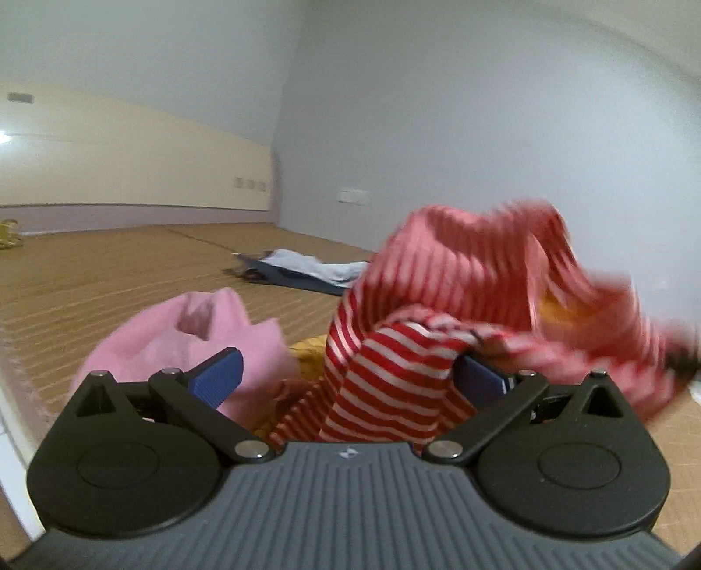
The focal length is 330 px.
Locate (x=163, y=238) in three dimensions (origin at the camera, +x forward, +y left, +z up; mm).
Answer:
(1147, 741, 184)

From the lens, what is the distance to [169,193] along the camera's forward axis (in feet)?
4.351

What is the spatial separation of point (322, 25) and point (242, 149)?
114.5cm

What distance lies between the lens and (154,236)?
45.58 inches

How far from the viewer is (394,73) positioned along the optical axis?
67.43 inches

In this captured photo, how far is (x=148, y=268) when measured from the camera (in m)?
0.808

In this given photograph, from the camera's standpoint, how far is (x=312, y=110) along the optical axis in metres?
1.943

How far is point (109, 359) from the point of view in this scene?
28.7 centimetres

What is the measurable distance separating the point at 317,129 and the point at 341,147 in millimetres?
220

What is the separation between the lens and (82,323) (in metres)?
0.428

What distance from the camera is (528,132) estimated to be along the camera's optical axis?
4.899ft

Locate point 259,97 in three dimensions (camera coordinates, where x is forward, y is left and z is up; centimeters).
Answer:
(177.3, 57.2, 117.4)

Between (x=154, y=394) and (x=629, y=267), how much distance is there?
212.4 centimetres

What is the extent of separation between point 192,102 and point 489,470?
70.17 inches

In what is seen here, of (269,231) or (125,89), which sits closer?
(125,89)

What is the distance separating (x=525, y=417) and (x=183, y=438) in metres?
0.089

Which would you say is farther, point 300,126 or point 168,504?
point 300,126

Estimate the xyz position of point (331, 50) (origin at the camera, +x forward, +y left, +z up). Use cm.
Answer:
(182.5, 13.5, 159.8)

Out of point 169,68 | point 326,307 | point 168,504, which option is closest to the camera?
point 168,504

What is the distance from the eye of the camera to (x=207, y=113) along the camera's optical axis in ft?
4.718

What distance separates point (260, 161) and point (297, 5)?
4.168 ft

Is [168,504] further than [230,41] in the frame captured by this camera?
No

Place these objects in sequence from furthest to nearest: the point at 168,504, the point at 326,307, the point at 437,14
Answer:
1. the point at 437,14
2. the point at 326,307
3. the point at 168,504
